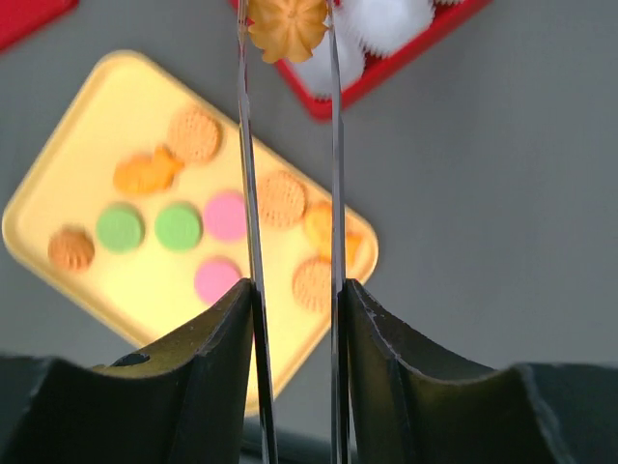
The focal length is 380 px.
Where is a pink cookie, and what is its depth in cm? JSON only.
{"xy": [224, 212], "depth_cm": 34.5}
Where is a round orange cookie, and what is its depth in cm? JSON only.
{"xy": [70, 248], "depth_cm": 34.9}
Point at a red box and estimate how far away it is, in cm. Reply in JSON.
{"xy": [449, 18], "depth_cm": 28.3}
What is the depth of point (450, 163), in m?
0.340
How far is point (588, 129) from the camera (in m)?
0.331
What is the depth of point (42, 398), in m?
0.032
